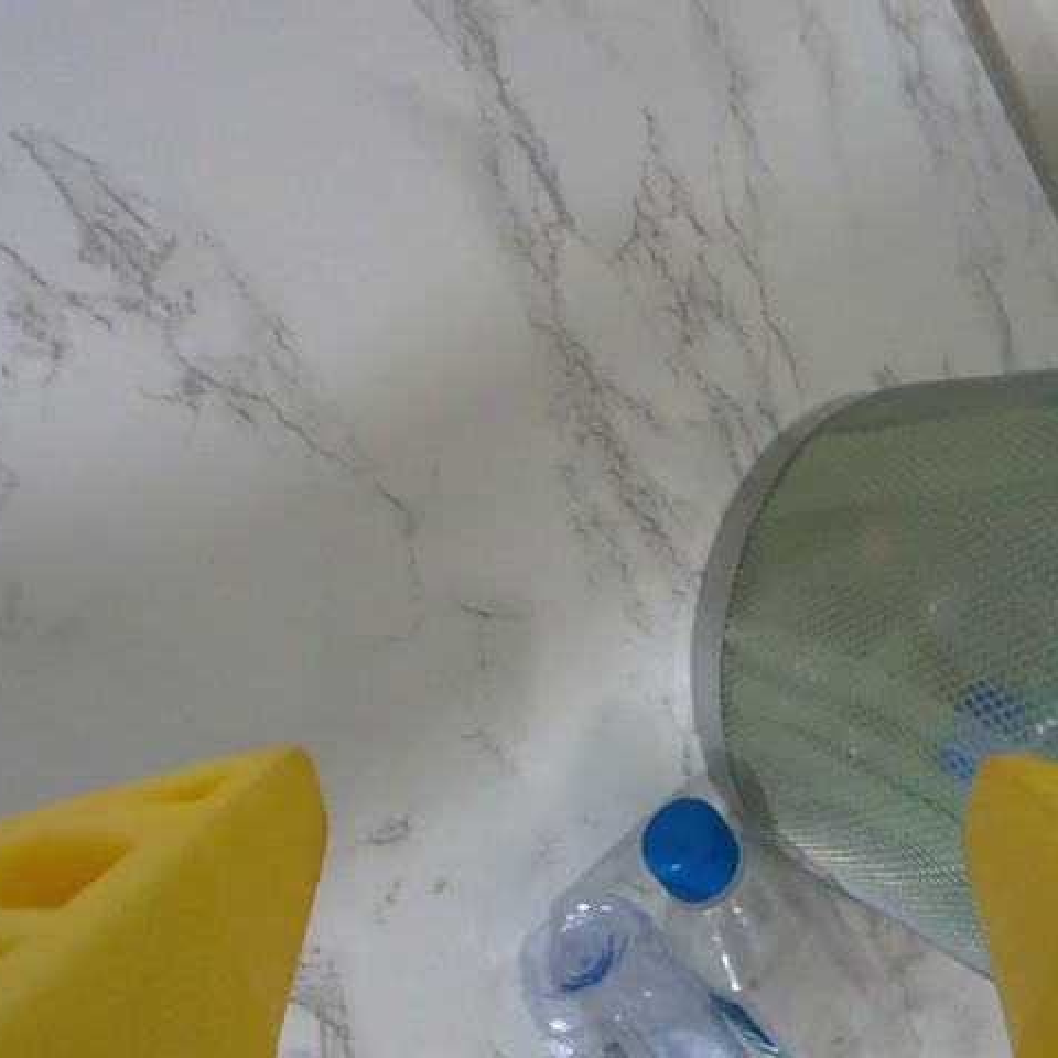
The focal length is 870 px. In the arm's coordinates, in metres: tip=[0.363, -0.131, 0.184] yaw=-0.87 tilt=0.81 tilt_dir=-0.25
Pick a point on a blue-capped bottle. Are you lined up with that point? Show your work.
Blue-capped bottle: pixel (693, 882)
Going straight down, the gripper lands at: (228, 594)
Error right in the picture: about 0.131 m
Error up in the picture: about -0.104 m
Picture right, in the arm's axes = (cos(yaw), sin(yaw)) = (cos(-0.87), sin(-0.87)) = (0.645, -0.764)
Picture up, in the arm's axes = (-sin(yaw), cos(yaw)) = (0.764, 0.645)
Move = error right * picture right + error up * picture up = 0.131 * (0.645, -0.764) + (-0.104) * (0.764, 0.645) = (0.005, -0.167) m
New position = tip + move = (0.363, -0.131) + (0.005, -0.167) = (0.368, -0.298) m
Length of the move = sqrt(0.005^2 + (-0.167)^2) = 0.167 m
Lined up (within 0.02 m)? 0.167 >= 0.02, so no
